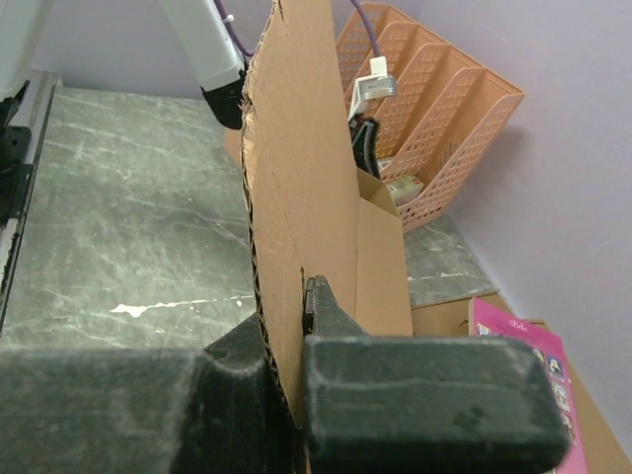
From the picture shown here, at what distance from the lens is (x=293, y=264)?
110 millimetres

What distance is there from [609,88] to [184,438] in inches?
26.59

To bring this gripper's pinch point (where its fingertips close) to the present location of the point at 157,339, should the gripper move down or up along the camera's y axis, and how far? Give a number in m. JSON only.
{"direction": "down", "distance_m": 0.105}

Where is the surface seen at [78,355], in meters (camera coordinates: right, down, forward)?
(-0.021, 0.011, 0.033)

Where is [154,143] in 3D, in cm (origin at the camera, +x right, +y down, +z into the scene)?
(-30.0, -16.1, 68.6)

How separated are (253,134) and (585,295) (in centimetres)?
63.9

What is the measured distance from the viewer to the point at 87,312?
446mm

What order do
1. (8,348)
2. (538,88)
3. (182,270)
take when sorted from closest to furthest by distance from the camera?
(8,348), (182,270), (538,88)

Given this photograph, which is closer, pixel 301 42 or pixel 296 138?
pixel 296 138

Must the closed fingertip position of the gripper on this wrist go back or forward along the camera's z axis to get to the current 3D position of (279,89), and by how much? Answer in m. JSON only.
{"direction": "back", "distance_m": 0.037}

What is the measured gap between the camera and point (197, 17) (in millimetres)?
412

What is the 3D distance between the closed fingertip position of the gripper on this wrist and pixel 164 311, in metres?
0.386

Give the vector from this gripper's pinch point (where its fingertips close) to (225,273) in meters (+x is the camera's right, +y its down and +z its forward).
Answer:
(-0.133, 0.037, 0.391)

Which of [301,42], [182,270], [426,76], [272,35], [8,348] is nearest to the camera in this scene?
[272,35]

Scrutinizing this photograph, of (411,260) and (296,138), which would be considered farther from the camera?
(411,260)

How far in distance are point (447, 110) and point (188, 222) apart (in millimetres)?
467

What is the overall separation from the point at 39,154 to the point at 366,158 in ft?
1.643

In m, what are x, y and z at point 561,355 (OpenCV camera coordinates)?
(0.297, 0.152, 0.480)

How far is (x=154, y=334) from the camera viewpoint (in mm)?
451

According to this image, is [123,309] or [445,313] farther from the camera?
[445,313]

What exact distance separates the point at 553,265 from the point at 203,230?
549 millimetres

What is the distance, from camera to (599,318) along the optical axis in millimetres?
550

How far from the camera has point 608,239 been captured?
1.755 ft

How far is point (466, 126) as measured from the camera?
680 mm

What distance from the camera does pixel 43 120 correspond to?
642 millimetres

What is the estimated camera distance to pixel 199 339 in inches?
18.24

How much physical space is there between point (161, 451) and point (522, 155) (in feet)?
2.412
